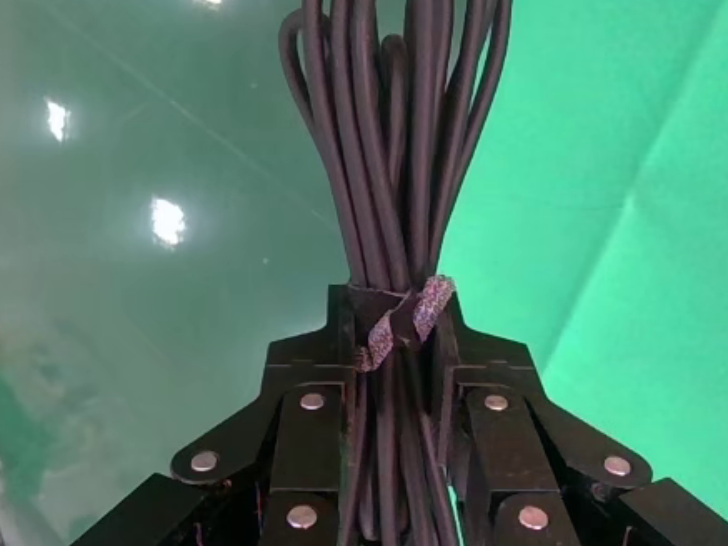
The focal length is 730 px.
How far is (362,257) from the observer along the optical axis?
0.503ft

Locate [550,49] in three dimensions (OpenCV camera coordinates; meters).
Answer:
(0.092, -0.110, 0.361)

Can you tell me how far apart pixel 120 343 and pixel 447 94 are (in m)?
0.698

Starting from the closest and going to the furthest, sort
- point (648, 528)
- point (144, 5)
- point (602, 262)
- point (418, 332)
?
1. point (648, 528)
2. point (418, 332)
3. point (602, 262)
4. point (144, 5)

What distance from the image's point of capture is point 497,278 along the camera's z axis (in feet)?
1.357

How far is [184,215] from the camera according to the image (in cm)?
62.1

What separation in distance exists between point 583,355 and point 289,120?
25.1 centimetres

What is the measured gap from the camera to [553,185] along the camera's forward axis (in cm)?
37.7

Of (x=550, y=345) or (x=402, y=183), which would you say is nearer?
(x=402, y=183)

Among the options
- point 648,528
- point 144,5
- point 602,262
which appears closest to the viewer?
point 648,528

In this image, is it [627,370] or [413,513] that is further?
[627,370]

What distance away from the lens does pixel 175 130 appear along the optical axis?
23.47 inches

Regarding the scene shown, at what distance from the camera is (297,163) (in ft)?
1.652

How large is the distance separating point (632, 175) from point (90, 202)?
56.4cm

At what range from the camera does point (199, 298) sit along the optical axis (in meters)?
0.638

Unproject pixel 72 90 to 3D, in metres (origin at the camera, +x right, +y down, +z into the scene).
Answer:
(-0.283, -0.177, 0.704)

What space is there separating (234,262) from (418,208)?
0.451 meters

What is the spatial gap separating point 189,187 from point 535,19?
1.108 ft

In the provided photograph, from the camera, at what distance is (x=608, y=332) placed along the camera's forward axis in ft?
1.232

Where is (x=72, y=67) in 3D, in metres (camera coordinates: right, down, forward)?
(-0.279, -0.196, 0.692)

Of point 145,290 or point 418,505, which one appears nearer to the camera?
point 418,505

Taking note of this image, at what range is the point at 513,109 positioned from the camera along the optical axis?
1.251 ft

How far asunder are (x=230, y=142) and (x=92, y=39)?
0.208 meters
